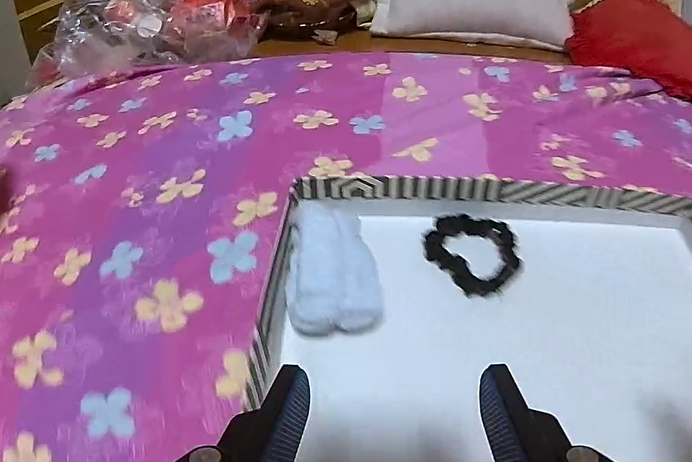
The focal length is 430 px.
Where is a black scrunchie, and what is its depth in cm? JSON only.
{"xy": [451, 225], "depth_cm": 29.5}
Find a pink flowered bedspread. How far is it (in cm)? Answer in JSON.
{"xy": [97, 326], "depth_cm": 23.9}
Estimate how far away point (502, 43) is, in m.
0.72
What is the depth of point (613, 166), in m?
0.39
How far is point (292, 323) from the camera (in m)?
0.24
